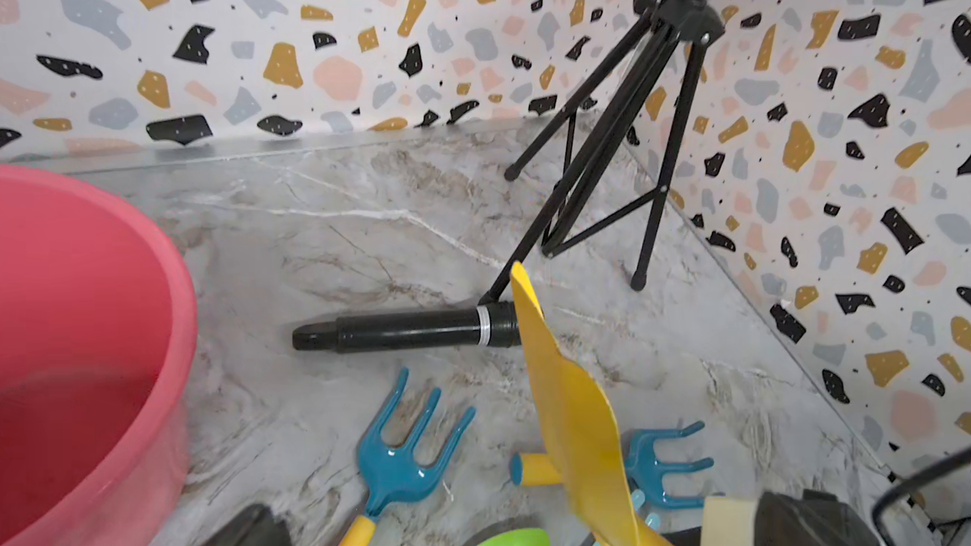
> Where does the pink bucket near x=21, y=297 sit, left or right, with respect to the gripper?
Left.
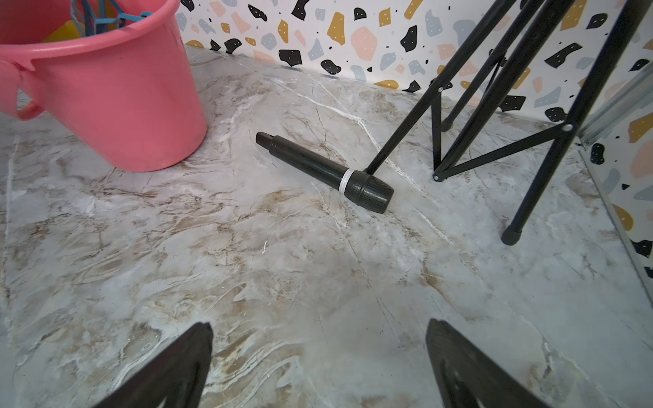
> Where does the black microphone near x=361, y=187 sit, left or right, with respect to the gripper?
Right.
